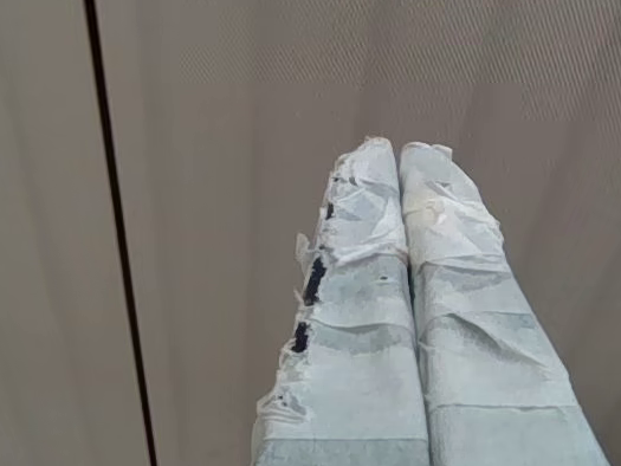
Looking at the spot at pixel 314,10 and the spot at pixel 275,131, the one further back is the spot at pixel 275,131.
From the spot at pixel 408,120 to the spot at pixel 314,10 it is 67 mm.
The additional distance from the camera to the spot at pixel 183,424, beyond the spot at pixel 60,279, is 103 mm.
From where the picture was taken, the spot at pixel 28,130 is about 353 mm away.
